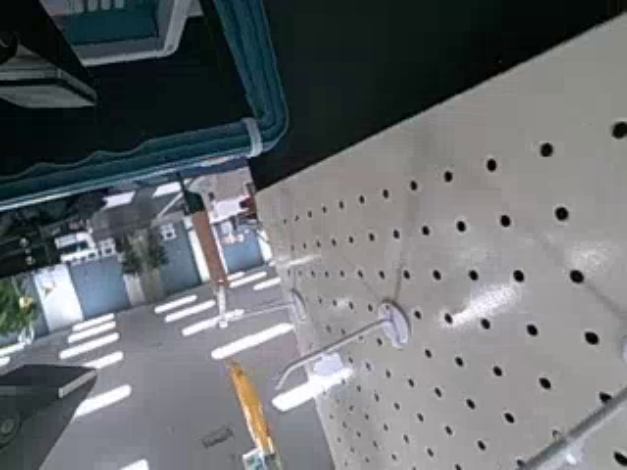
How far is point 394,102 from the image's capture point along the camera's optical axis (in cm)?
29.4

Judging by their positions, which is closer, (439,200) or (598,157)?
(598,157)

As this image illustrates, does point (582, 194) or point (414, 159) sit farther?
point (414, 159)

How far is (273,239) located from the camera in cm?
48.6

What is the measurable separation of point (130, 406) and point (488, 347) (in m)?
4.01

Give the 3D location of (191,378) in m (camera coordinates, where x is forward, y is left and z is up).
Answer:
(3.909, 1.150, -1.354)

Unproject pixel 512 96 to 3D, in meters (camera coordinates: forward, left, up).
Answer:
(0.196, -0.090, 0.063)

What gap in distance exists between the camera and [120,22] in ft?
1.00

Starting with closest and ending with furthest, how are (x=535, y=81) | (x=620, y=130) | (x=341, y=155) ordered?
1. (x=620, y=130)
2. (x=535, y=81)
3. (x=341, y=155)

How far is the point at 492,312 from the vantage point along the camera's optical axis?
239 mm

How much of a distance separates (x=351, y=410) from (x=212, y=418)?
11.983 ft

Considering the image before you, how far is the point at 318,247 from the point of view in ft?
1.30

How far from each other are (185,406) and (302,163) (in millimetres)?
3810

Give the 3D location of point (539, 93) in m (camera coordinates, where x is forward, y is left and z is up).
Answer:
(0.185, -0.096, 0.061)

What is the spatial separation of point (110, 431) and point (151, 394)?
443mm

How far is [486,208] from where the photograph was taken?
0.22 meters

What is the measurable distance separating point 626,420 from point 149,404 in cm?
404.5

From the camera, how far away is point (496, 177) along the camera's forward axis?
0.21 m

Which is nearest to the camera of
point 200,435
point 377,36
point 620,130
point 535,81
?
point 620,130

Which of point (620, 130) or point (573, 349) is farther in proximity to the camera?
point (573, 349)

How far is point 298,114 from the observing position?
1.341 ft

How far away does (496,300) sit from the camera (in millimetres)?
235
